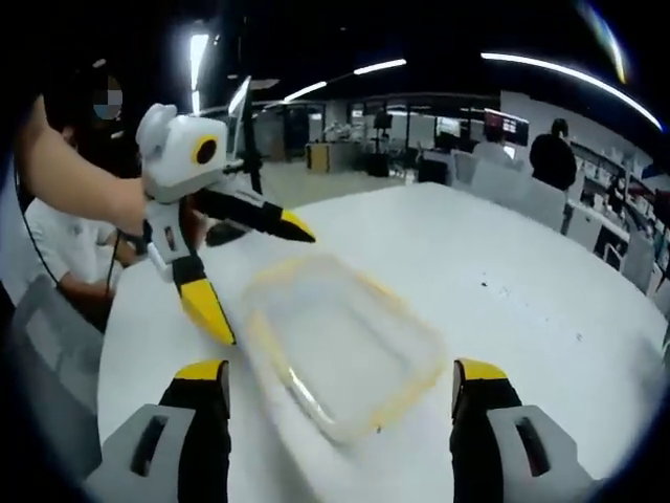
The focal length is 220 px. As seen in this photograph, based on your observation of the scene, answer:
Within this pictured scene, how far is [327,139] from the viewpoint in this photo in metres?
5.03

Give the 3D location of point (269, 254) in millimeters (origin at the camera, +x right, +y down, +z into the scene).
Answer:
(-129, -8, 399)

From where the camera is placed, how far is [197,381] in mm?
70

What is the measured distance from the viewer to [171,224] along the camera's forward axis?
0.456ft

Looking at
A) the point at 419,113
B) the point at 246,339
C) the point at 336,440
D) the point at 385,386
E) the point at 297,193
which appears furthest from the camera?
the point at 419,113

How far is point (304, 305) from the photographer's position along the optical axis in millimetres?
286

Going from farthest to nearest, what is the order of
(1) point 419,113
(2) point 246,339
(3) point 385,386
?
1. (1) point 419,113
2. (2) point 246,339
3. (3) point 385,386

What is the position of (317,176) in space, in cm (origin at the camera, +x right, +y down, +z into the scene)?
(-46.2, -178.4, 459.1)

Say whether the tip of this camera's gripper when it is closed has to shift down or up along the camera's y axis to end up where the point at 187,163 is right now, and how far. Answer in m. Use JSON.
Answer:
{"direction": "up", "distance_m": 0.131}

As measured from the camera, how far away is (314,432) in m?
0.15

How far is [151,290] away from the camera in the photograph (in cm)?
29.8

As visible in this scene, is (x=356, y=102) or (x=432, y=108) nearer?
(x=432, y=108)

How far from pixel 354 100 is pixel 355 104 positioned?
0.12 meters

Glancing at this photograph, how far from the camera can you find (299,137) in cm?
496.7

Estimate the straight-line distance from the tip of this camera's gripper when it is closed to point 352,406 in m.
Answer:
0.09

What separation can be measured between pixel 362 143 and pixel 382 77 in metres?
1.82

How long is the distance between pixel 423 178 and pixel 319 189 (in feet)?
6.16

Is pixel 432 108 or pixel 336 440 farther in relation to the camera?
pixel 432 108

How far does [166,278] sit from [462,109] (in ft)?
17.46

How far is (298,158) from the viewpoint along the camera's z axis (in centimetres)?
523.7

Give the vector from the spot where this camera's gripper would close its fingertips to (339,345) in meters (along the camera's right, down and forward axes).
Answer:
(-0.010, 0.040, 0.104)

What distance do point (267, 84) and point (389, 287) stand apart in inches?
226.29

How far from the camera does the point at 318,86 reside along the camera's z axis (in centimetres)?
428.8

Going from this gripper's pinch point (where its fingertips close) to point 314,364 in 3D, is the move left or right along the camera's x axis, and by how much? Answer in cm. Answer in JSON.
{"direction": "left", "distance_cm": 3.6}

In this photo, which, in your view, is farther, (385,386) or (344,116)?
(344,116)

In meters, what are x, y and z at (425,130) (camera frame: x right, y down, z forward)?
(1.913, -2.828, 4.041)

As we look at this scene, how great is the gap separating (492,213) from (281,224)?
0.72 meters
